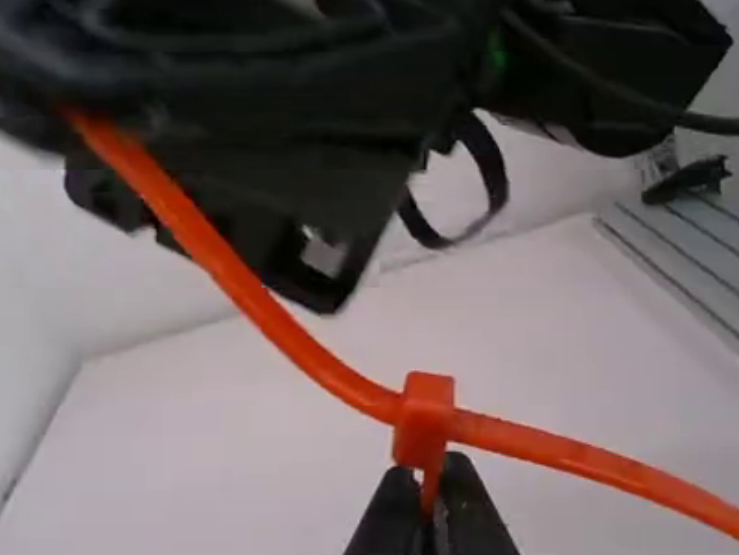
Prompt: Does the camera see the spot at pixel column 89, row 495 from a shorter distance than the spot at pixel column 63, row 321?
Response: Yes

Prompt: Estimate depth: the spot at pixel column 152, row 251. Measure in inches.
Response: 35.5 inches

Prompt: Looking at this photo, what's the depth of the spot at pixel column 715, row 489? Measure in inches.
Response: 18.2 inches

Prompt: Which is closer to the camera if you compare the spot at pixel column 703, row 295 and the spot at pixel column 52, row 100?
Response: The spot at pixel column 52, row 100

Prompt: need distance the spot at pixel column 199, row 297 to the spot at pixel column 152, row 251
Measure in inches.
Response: 3.3 inches

